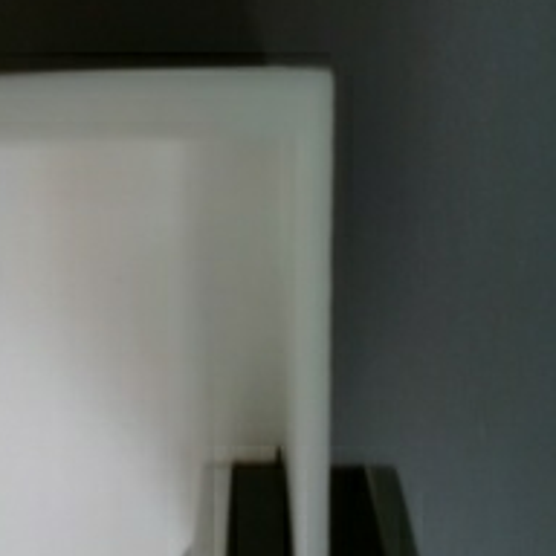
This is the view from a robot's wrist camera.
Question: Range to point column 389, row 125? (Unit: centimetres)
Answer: It's 17.5 cm away.

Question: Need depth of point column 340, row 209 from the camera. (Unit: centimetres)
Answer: Close to 17.8 cm.

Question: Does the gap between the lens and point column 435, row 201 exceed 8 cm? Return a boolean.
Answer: True

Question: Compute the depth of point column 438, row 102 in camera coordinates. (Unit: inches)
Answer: 6.9 in, roughly.

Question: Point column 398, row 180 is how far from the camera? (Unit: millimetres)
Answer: It's about 179 mm away.

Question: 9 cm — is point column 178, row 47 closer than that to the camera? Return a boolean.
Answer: False

